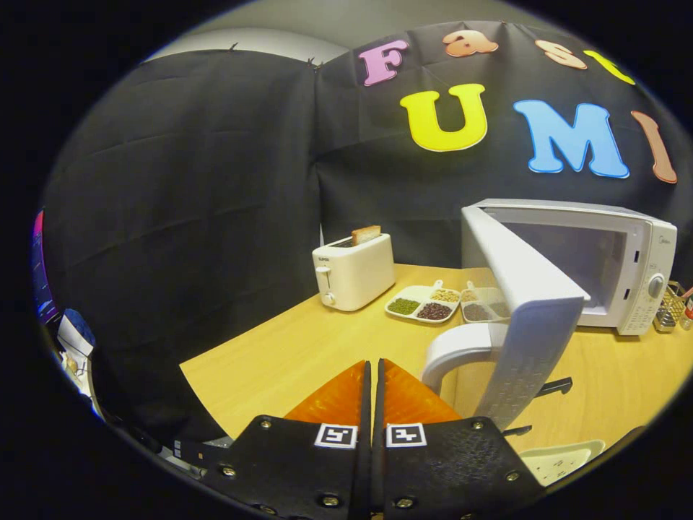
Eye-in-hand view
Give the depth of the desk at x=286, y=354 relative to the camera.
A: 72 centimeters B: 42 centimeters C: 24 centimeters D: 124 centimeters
B: 42 centimeters
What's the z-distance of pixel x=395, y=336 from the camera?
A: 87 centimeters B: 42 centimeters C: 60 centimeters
B: 42 centimeters
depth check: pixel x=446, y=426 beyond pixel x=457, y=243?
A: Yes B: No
B: No
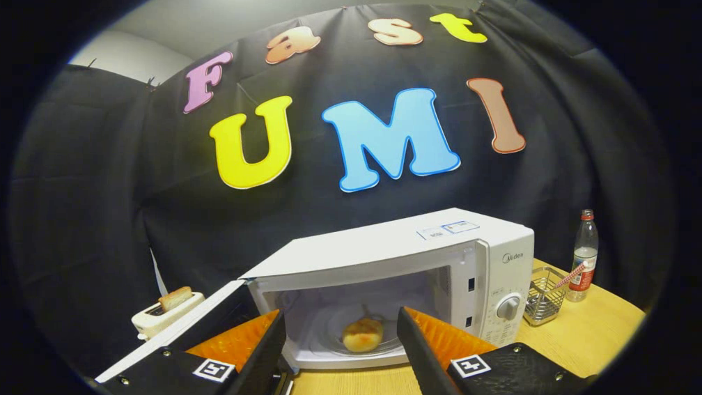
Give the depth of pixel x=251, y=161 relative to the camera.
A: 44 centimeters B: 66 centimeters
B: 66 centimeters
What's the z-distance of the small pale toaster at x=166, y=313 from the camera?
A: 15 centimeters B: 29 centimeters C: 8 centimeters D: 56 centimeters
B: 29 centimeters
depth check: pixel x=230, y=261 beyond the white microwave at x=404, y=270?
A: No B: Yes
B: Yes
